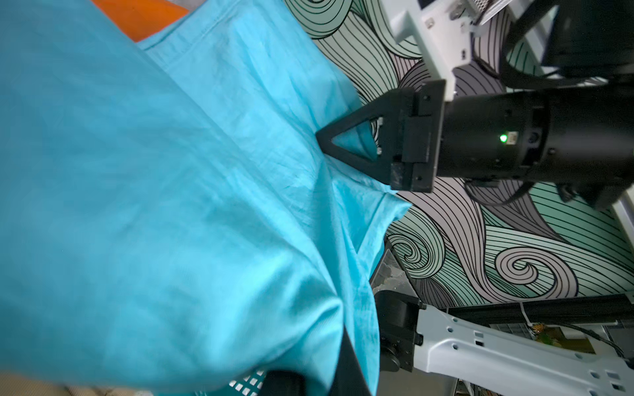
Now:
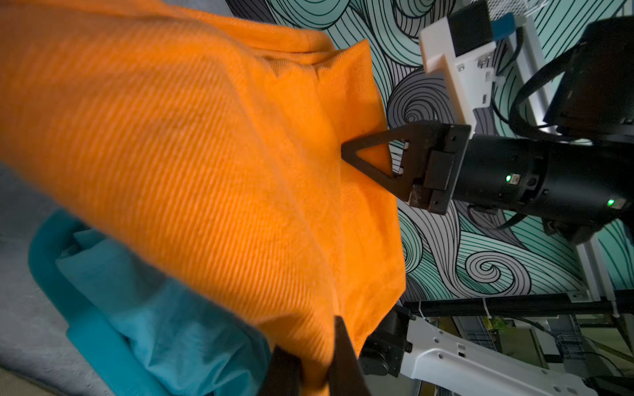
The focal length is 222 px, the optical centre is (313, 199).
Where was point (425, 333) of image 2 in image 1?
[437, 323]
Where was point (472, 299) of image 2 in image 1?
[507, 304]
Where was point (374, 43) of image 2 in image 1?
[377, 41]
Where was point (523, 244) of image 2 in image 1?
[561, 237]
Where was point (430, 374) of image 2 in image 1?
[446, 366]
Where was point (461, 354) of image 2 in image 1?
[478, 343]
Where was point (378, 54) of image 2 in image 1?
[381, 51]
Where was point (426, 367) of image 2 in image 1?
[441, 360]
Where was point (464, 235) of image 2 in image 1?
[489, 229]
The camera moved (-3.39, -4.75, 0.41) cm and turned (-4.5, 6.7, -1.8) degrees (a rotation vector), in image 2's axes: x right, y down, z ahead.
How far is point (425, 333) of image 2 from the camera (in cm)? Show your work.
Same point in image 1: (437, 323)
Lens distortion: small, but non-square pixels can throw off triangulation
Depth ≈ 31.4 cm
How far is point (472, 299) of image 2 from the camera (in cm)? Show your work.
Same point in image 1: (507, 304)
Lens distortion: small
Corrected for the turn = (507, 304) rotated by (4.5, -6.7, 1.8) degrees = (458, 281)
Shift in y = 281 - 299 = -18 px
Pixels from centre = 281 - 199 = 82 px
Depth = (focal length · move down - pixels from centre · move ahead) / shift = (222 · (-4.75) - 82 · 0.41) / (-18) = (-1054.5 - 33.62) / (-18) = -1088.12 / (-18) = 60.5 cm
